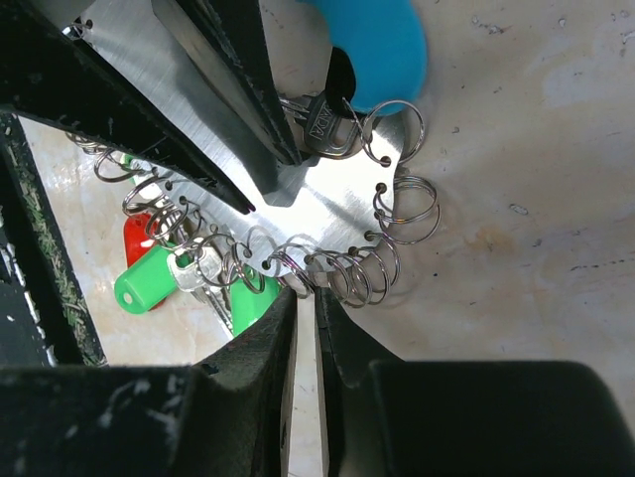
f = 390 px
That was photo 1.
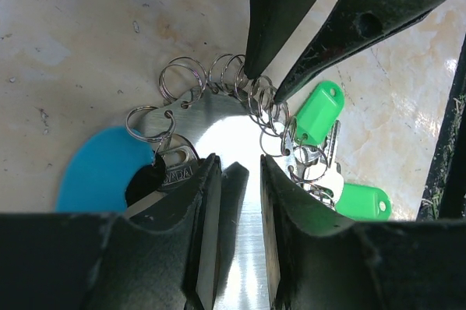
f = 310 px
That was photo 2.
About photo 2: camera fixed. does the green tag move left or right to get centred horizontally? left
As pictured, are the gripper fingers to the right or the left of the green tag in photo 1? right
